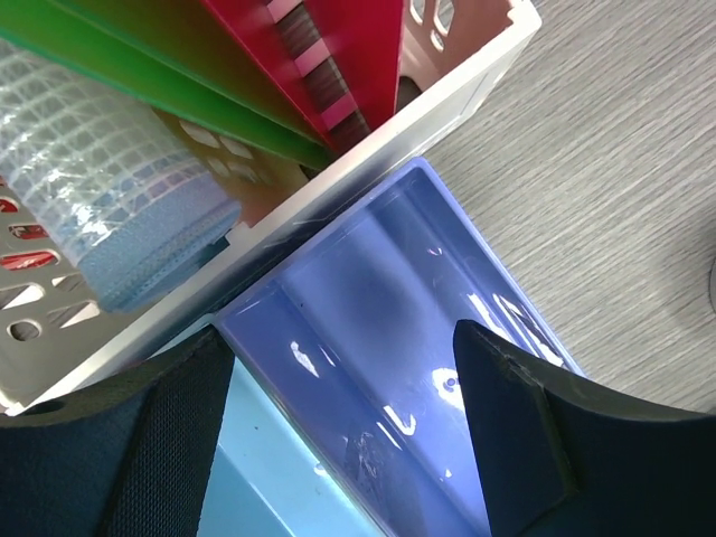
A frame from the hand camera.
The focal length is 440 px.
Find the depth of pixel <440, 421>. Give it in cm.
19.7 cm.

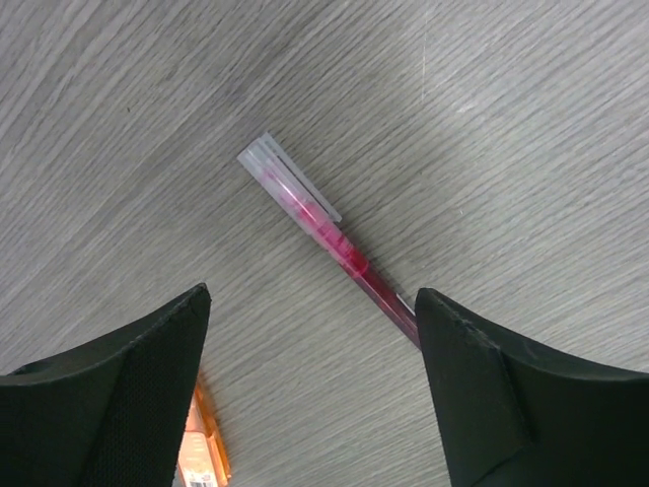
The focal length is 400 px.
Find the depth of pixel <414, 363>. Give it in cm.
18.5 cm.

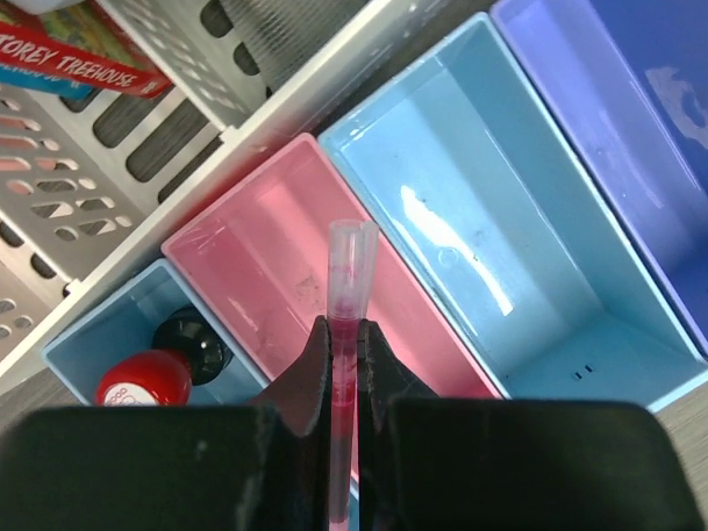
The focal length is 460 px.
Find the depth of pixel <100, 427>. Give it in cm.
3.3 cm.

